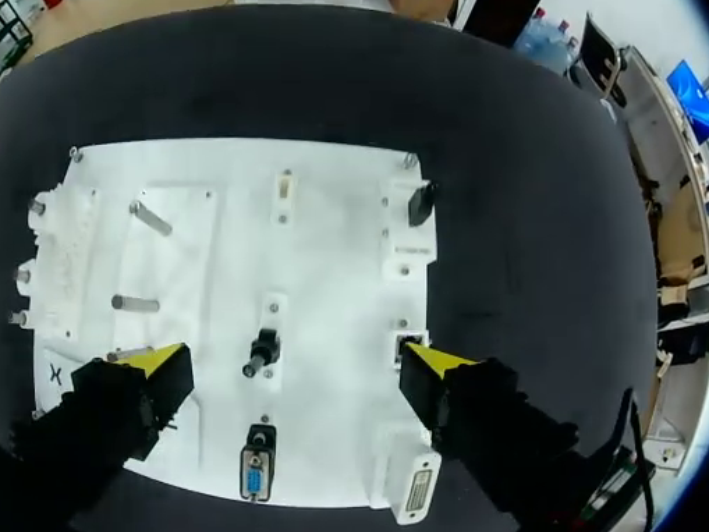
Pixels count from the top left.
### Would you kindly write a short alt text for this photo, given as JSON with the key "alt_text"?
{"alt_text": "A white board with connectors and metal pegs on a dark surface, seen between two black gripper fingers with yellow tips"}

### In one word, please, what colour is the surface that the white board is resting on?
Black

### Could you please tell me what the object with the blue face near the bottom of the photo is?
It is a video-style connector, like a VGA plug, with a blue face.

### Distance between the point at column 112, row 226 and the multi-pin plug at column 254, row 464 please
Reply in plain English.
distance from the point at column 112, row 226 to the multi-pin plug at column 254, row 464 is roughly 18.1 centimeters

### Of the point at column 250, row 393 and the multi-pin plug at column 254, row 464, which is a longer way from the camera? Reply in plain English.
Checking the point at column 250, row 393 against the multi-pin plug at column 254, row 464, the farther from the camera turns out to be the point at column 250, row 393.

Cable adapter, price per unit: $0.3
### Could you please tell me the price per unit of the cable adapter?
$0.3 per unit

